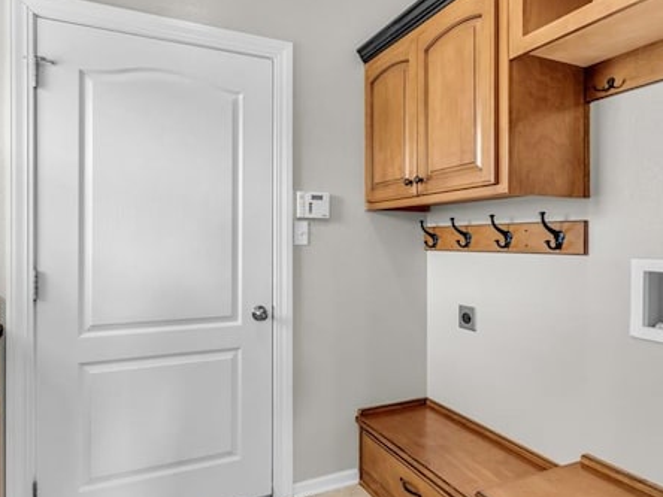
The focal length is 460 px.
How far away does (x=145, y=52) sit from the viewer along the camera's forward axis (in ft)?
5.99

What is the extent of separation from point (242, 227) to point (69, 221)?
0.68 meters

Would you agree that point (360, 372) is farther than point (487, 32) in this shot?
Yes

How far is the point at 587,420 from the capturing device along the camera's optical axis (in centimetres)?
161

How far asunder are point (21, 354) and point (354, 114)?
1761 millimetres

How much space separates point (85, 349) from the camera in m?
1.77

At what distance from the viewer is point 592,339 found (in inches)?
63.0

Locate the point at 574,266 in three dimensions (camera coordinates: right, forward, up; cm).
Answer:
(86, 166, -6)

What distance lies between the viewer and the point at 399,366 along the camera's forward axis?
7.82 feet

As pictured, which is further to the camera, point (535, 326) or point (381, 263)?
point (381, 263)

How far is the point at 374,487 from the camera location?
217 cm

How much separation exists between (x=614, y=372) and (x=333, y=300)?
3.81ft

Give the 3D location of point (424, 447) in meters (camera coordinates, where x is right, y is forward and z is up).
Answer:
(0.39, 1.96, -0.83)

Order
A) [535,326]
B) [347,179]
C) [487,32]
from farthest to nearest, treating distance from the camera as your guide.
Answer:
[347,179] > [535,326] > [487,32]

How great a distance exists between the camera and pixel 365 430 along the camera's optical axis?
2.24 meters

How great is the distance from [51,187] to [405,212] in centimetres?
160

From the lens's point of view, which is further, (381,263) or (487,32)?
(381,263)

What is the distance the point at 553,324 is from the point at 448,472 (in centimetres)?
68

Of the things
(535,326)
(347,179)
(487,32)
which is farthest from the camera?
(347,179)

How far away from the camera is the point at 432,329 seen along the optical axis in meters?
2.42

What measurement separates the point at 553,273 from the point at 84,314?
1.81m

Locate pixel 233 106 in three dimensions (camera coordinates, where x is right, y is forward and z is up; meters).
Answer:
(-0.43, 2.00, 0.63)

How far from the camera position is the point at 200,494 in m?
1.97
